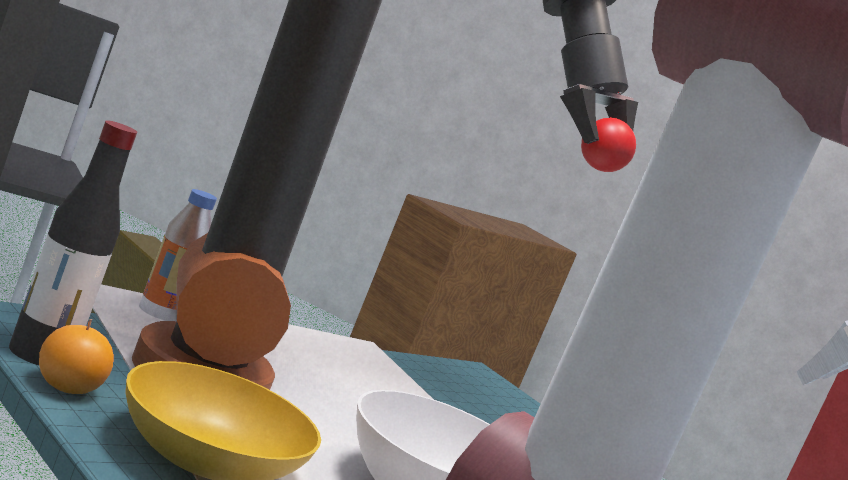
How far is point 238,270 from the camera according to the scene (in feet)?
3.56

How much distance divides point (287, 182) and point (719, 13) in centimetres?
57.8

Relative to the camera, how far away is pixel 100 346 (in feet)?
3.31

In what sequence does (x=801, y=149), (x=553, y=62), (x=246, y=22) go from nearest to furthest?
1. (x=801, y=149)
2. (x=553, y=62)
3. (x=246, y=22)

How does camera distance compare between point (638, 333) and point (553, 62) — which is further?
point (553, 62)

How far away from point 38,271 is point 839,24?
75.2 centimetres

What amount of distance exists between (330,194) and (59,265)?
133.53 inches

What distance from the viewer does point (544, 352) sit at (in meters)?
4.19

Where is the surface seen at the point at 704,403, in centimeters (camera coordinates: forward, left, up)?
(402.4, -98.7, -57.5)

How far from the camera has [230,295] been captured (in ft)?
3.58

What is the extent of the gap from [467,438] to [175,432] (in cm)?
36.2

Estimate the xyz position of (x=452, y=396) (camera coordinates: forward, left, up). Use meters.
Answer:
(1.465, -0.036, -0.200)

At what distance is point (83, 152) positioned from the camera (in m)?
4.75

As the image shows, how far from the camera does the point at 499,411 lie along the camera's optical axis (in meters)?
1.48

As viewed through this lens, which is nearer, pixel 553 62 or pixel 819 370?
pixel 819 370

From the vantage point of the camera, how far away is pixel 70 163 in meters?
3.06

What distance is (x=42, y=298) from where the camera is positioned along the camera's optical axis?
104.2cm
